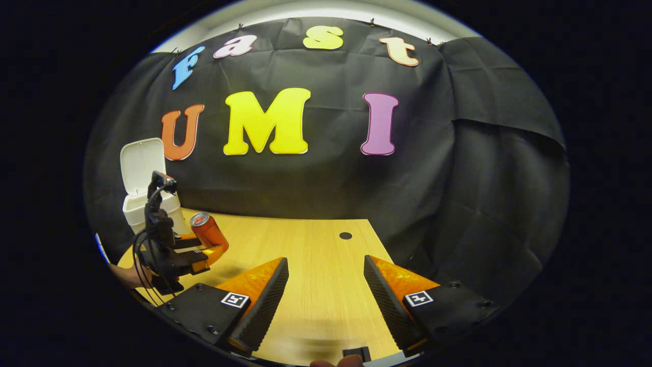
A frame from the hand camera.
1. Figure out whether the spot at pixel <218, 248> or the spot at pixel <228, 79> is nearer the camera.
The spot at pixel <218, 248>.
2. Between the spot at pixel <238, 264> and the spot at pixel <449, 269>, how much farther out is the latter, in millimeters?
About 88mm.
3. the depth at the spot at pixel <267, 254>, in millimeters?
About 511mm.
4. Give the depth of the spot at pixel <209, 140> relative to the camera. (Unit: millimeters)
About 539mm.
5. Please verify whether the lens is less than 1200mm from the spot at pixel <216, 168>.
Yep.
6. Tell me how far it is between the spot at pixel <228, 79> and the spot at pixel <449, 269>. (Unit: millimeters)
About 1418mm.
